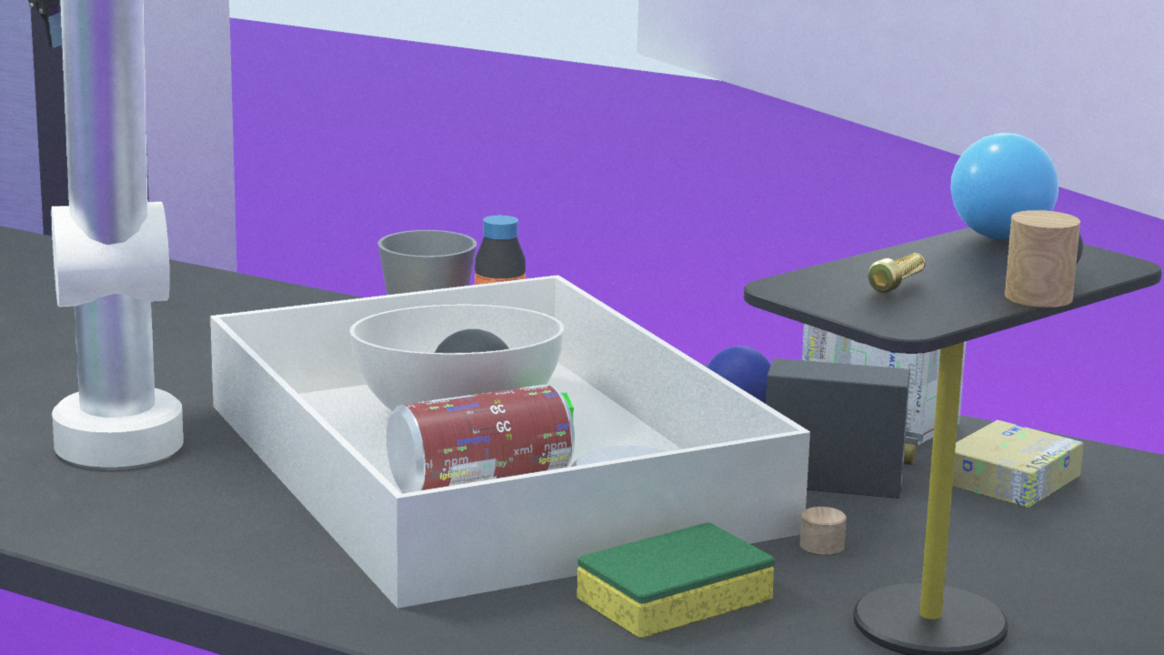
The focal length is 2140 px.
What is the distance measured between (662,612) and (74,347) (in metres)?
0.713

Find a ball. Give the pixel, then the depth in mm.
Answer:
[1002,183], 1317 mm

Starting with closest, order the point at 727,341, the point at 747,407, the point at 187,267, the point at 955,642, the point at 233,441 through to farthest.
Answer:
the point at 955,642, the point at 747,407, the point at 233,441, the point at 187,267, the point at 727,341

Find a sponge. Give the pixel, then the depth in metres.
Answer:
(675, 579), 1.333 metres

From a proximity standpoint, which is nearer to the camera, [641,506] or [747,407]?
[641,506]

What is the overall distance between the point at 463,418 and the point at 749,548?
0.240 meters

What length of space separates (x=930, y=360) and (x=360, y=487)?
0.481 metres

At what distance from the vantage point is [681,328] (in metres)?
4.229

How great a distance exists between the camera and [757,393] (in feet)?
5.469

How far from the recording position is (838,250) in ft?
15.730

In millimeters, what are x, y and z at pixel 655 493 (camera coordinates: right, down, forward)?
(48, 110, 1415)

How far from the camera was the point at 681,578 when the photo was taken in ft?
4.377

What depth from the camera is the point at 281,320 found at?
1.693 m

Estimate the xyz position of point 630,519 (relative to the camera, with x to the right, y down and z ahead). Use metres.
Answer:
(0.032, 0.127, 1.412)

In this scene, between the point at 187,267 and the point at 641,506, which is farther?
the point at 187,267

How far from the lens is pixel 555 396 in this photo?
1538 millimetres

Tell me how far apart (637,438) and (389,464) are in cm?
20.8

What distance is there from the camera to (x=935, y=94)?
575.6 cm

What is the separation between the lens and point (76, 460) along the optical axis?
1.562m
